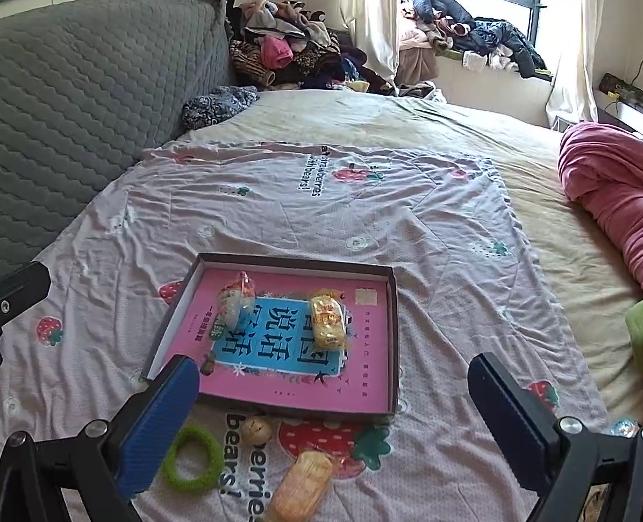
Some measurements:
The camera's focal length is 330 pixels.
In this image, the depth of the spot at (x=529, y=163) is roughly 33 inches.
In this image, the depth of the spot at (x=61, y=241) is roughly 22 inches.
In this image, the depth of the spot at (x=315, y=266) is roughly 19 inches.
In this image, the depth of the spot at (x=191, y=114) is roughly 40 inches.
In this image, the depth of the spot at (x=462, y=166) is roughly 30 inches.
